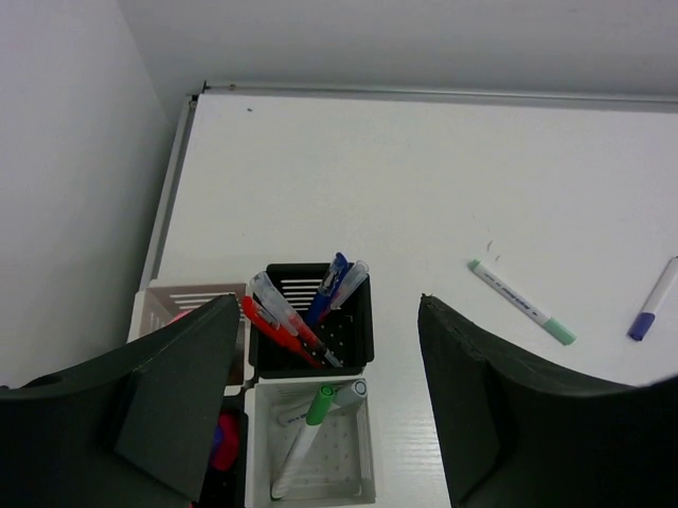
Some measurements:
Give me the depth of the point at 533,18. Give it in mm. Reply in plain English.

Around 521 mm.

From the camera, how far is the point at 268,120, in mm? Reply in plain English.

Close to 524 mm.

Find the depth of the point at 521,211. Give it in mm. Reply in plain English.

It's roughly 476 mm from the lens.

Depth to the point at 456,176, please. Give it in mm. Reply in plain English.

I'd say 495 mm.

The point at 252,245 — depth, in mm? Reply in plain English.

I'd estimate 441 mm.

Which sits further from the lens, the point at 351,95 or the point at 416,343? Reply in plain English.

Looks like the point at 351,95.

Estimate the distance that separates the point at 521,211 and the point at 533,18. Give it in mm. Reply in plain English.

It's about 256 mm.

